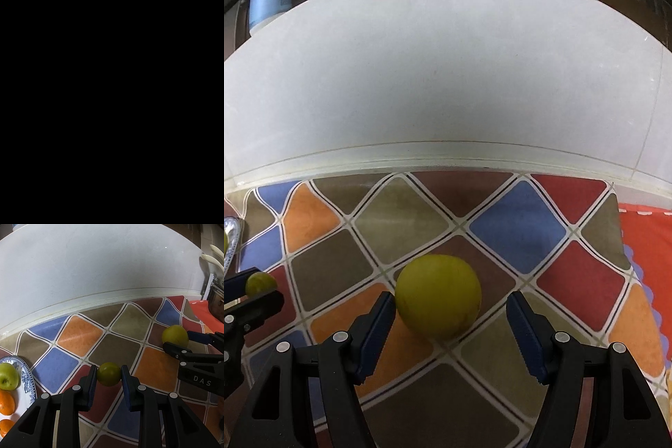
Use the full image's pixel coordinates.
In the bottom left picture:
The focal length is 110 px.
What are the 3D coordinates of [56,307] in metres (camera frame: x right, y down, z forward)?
(-0.109, -0.057, 0.182)

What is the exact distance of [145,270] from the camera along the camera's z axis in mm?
199

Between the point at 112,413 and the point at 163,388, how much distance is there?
0.079m

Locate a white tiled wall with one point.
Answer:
[92,275]

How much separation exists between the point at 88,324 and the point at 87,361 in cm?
6.9

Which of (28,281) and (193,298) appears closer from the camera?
(28,281)

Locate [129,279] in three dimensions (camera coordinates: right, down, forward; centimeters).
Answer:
(3.9, -12.3, 20.3)

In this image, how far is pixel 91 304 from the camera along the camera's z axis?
199 millimetres

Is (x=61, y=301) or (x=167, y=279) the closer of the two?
(x=61, y=301)

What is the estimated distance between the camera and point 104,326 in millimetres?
204

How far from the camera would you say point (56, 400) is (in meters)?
0.060

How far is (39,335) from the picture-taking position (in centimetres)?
16.6

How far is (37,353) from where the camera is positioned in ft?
0.549

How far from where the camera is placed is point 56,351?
0.570 feet

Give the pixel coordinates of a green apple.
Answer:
(6,376)

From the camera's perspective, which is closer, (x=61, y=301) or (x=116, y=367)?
(x=116, y=367)

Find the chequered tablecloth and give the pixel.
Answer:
(78, 336)

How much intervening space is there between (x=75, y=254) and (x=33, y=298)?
0.366 ft

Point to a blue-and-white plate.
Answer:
(29, 379)

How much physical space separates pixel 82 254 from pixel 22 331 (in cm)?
18.2

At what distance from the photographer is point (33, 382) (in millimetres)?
113

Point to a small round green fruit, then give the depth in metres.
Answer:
[108,374], 0.102 metres
